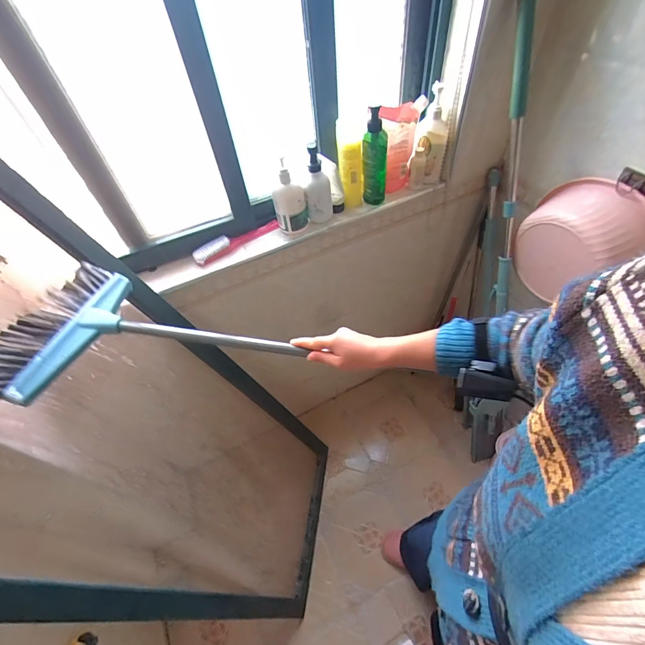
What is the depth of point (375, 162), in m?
0.846
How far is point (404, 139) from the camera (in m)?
0.859
